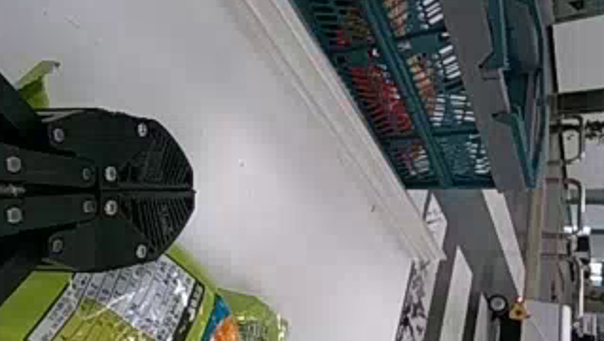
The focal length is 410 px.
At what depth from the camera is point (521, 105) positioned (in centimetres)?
49.5

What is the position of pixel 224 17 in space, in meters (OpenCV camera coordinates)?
(-0.055, -0.108, 0.300)

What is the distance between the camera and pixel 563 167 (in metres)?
7.410

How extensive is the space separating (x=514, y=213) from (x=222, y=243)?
567.8cm

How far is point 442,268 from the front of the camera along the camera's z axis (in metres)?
2.912

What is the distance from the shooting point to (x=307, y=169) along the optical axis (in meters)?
0.373

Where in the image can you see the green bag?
[116, 332]

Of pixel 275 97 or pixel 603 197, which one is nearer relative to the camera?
pixel 275 97

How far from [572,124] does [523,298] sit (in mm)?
3881

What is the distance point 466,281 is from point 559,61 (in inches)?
238.40

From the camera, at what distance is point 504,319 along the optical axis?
13.073 feet

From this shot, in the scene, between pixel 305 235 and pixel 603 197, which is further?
pixel 603 197

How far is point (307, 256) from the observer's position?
1.210ft

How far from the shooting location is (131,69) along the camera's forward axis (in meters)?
0.241

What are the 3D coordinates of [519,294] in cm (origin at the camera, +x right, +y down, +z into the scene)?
(302.6, 172.8, 549.4)

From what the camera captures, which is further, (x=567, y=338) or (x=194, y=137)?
(x=567, y=338)

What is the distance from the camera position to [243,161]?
310 mm

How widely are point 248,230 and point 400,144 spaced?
0.219 meters
